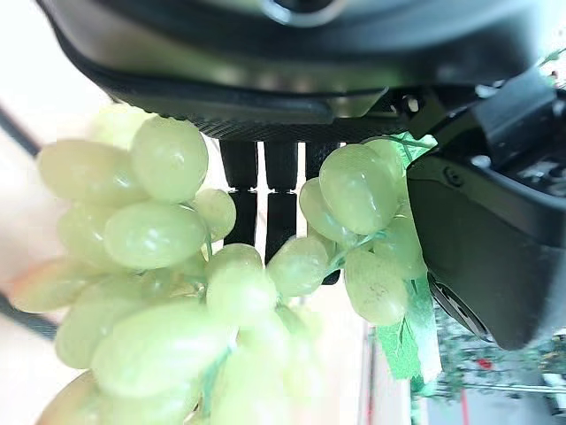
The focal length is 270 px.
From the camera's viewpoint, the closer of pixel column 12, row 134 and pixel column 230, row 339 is pixel column 230, row 339.
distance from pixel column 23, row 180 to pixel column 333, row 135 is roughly 14 cm
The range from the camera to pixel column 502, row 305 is 7 cm.
